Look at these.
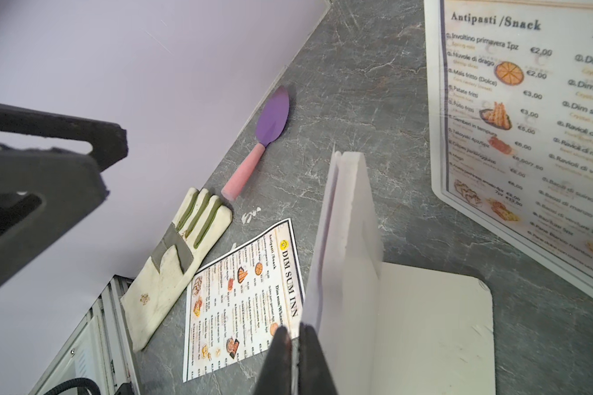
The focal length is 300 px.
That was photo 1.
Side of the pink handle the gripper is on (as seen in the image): right
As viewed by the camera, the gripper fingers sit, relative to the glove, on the right.
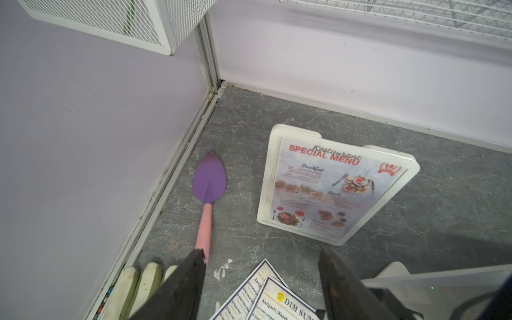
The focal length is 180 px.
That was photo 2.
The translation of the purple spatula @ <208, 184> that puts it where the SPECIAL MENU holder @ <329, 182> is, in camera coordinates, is 20.3 centimeters right, 2.4 centimeters up and 14.8 centimeters back.
